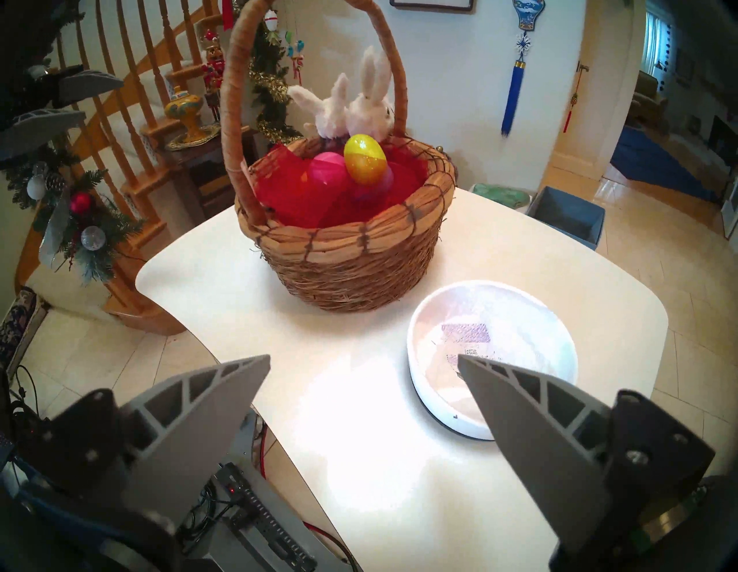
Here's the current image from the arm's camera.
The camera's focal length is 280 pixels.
- what is distance of point (459, 82) to the camera
I need it in centimetres. Return JSON.
- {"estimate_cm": 119.7}
- what is distance of point (280, 259) to the camera
I need it in centimetres. Return JSON.
- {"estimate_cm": 25.0}
- what is distance of point (92, 295) to the camera
I need it in centimetres. Return JSON.
- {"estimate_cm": 119.8}
- what is distance of point (87, 336) to the camera
I need it in centimetres. Return JSON.
- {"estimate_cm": 121.8}
